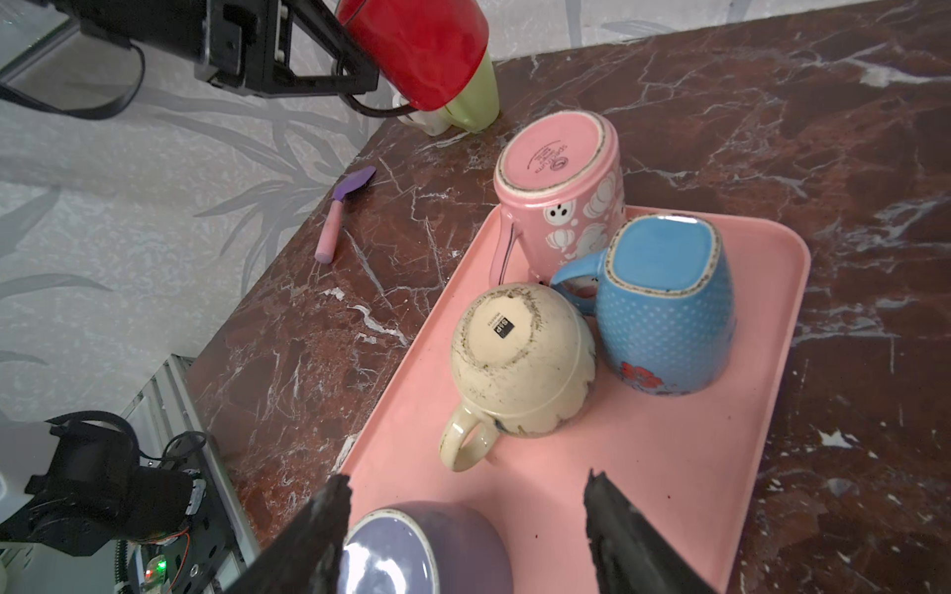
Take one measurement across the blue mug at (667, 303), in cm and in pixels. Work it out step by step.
True span ≈ 10.8 cm
Edges: (616, 233), (719, 374)
Span in pixels = √((719 - 616)² + (374 - 233)²) = 175 px
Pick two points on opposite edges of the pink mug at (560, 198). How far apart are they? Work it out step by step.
True span ≈ 8.6 cm
Edges: (499, 198), (623, 198)
Span in pixels = 623 - 499 = 124 px
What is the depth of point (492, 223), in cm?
38.5
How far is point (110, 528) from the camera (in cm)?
30.3
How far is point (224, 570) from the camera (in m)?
0.329
